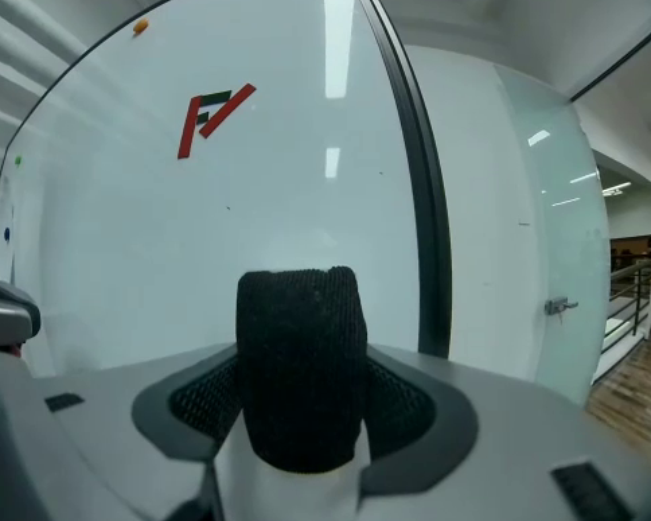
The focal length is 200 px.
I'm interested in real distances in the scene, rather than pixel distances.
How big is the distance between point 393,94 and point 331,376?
169mm

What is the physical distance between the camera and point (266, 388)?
7.6cm

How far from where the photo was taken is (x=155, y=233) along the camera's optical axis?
0.115m

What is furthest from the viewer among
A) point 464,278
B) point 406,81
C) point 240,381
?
point 464,278

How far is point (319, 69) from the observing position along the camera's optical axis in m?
0.113

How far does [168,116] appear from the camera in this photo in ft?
0.371

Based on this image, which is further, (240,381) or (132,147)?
(132,147)

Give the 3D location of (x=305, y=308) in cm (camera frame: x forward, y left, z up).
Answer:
(7.9, 0.7, -1.9)

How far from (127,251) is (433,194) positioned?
8.74 inches

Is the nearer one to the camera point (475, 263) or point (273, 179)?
point (273, 179)

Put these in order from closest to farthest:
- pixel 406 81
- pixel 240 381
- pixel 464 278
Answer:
pixel 240 381, pixel 406 81, pixel 464 278

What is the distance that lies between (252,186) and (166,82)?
15.5cm

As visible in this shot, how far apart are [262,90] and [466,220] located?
182 millimetres

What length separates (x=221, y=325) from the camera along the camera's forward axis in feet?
0.379

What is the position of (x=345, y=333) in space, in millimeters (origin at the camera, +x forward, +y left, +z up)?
(79, -8, -29)

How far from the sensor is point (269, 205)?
0.114m

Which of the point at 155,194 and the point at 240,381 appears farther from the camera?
the point at 155,194

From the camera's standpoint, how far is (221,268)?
115mm

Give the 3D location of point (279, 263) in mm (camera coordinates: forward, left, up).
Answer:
(115, 27, -2)

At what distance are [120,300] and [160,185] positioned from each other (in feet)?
0.331

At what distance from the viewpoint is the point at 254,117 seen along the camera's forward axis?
0.373 ft

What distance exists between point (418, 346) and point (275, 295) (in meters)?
0.092

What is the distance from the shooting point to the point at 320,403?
0.248ft
